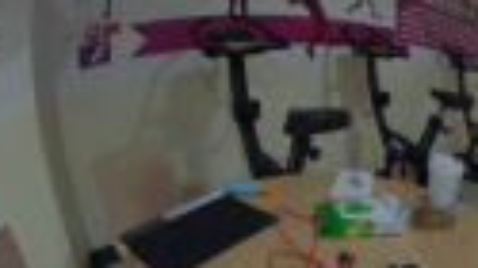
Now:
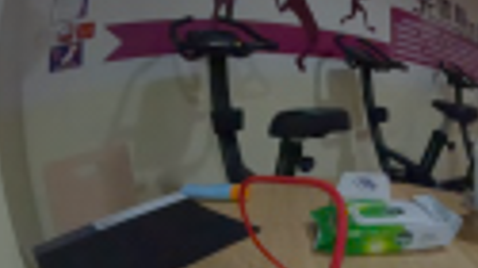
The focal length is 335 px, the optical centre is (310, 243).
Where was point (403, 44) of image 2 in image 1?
[408, 28]
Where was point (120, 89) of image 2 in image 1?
[147, 83]
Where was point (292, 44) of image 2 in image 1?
[302, 34]
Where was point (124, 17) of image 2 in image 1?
[146, 16]
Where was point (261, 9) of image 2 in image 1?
[273, 3]
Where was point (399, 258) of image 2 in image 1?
[367, 239]
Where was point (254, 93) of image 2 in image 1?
[268, 81]
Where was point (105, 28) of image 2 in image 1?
[129, 27]
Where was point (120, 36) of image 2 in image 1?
[144, 35]
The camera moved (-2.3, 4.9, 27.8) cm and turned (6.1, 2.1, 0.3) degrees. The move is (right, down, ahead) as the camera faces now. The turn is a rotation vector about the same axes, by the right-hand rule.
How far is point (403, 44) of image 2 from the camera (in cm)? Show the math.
In image 1: (408, 28)
Lens distortion: too large to triangulate
Depth by eye ~ 247.5 cm
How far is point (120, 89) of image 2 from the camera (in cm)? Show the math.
In image 1: (147, 83)
Lens distortion: too large to triangulate
Depth by eye ~ 144.3 cm
